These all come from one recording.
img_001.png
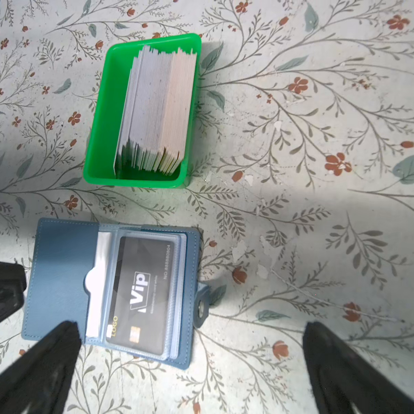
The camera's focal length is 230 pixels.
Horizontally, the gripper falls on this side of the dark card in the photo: right
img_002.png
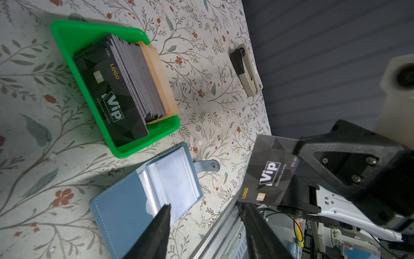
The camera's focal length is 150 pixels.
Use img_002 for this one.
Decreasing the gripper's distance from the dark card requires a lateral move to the right.
